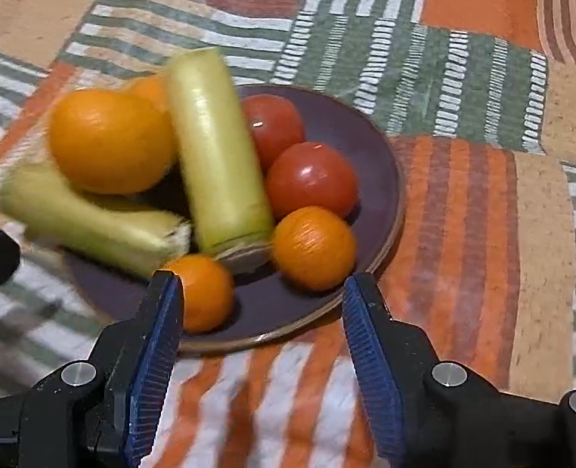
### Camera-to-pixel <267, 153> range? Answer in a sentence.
The distance between the lens and pixel <267, 153> is 24.7 cm.

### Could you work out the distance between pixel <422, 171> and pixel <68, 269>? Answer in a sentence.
The segment joining pixel <422, 171> and pixel <68, 269> has a length of 20.8 cm.

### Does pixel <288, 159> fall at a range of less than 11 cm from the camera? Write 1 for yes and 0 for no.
0

